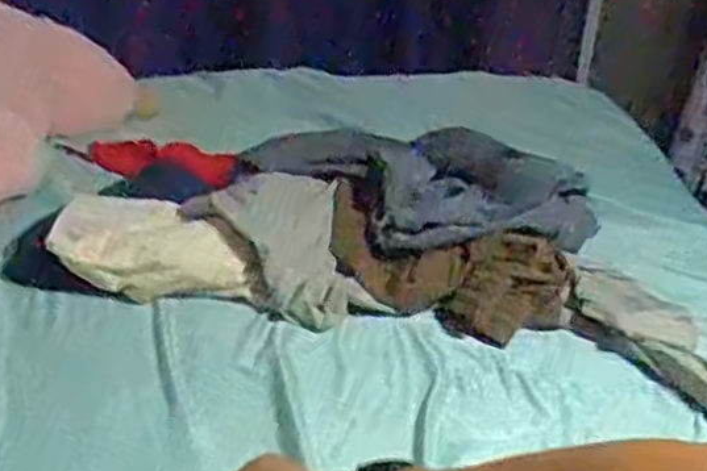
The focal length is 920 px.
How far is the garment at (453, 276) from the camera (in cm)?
100.3
